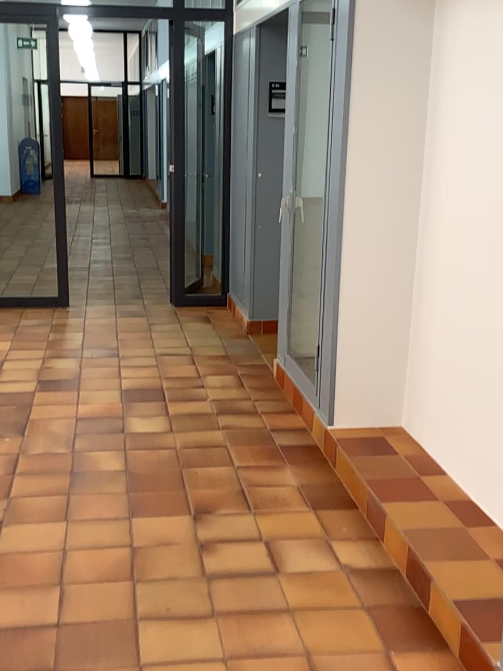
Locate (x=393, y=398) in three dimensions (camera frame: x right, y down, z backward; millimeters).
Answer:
(696, 311, -4453)

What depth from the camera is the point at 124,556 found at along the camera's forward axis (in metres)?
3.25

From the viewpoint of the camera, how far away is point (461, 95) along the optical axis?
12.2ft

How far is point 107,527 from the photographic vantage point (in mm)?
3491

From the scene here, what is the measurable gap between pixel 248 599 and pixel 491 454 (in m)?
1.04

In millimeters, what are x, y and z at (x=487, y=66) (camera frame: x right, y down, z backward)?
(882, -1007, -3438)

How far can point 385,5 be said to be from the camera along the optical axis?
399 centimetres

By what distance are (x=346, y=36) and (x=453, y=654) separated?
2750mm

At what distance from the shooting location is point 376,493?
3.75 meters

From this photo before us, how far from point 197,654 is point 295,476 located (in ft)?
4.81

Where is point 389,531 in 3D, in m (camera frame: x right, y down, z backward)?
(0.52, 0.73, -3.39)

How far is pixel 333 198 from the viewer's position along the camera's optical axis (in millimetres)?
4380

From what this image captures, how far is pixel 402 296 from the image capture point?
171 inches

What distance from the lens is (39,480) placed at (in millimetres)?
3908

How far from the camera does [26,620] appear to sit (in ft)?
9.23
